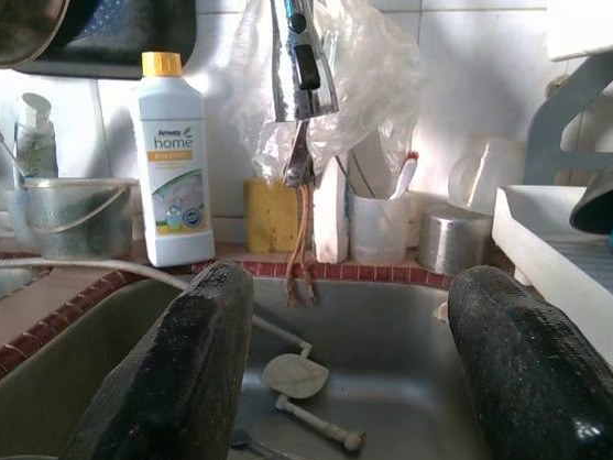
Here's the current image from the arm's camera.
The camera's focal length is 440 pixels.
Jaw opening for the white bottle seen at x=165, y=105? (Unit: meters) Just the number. 0.071
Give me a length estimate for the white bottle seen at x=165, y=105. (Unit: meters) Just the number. 0.228
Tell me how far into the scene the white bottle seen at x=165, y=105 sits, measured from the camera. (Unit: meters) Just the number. 0.461
